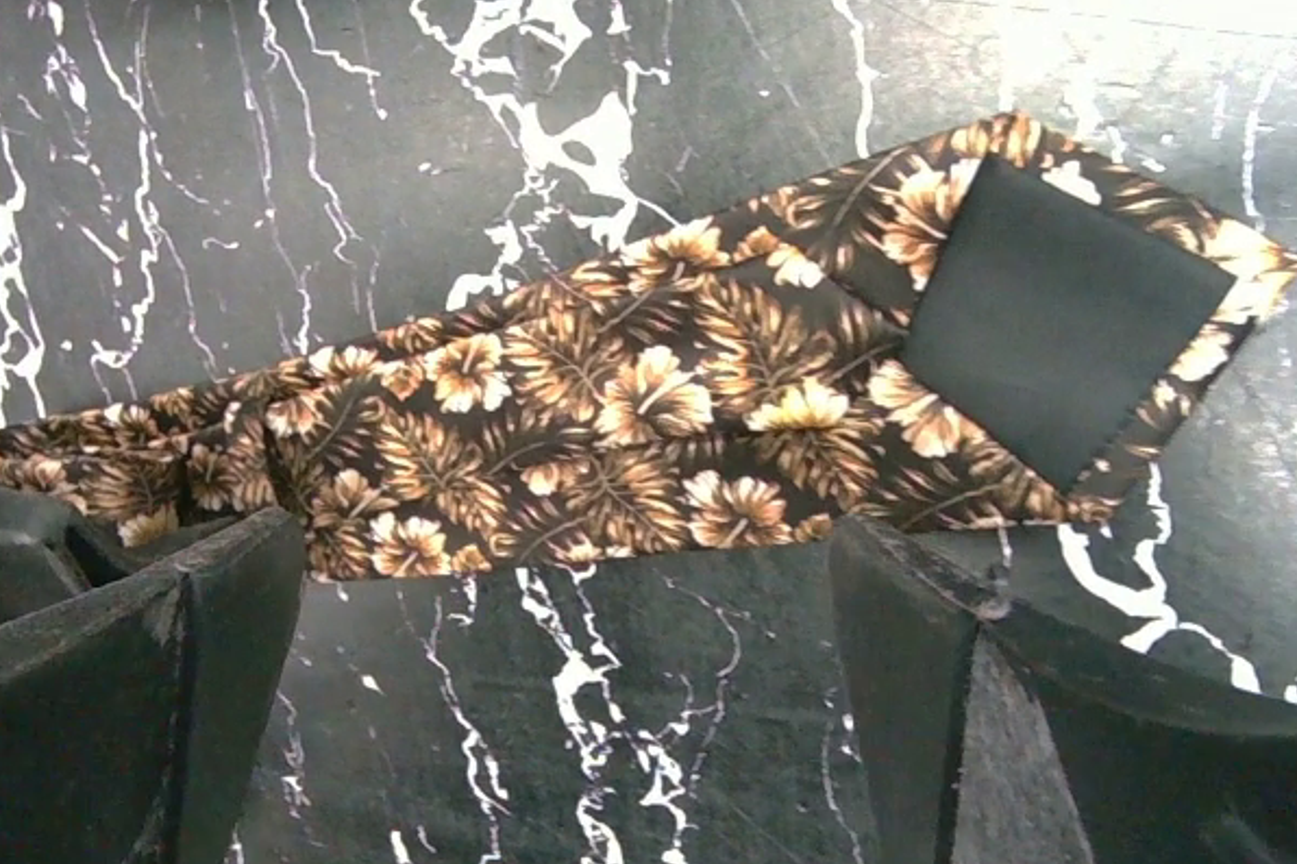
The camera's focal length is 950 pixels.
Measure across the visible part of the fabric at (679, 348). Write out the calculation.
Actual span ≈ 27.6 cm
Edge pixels: (174, 389), (1278, 300)
Apparent span = √((1278 − 174)² + (389 − 300)²) = 1108 px
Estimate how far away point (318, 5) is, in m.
0.23
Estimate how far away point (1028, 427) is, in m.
0.18
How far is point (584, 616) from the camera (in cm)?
24.5
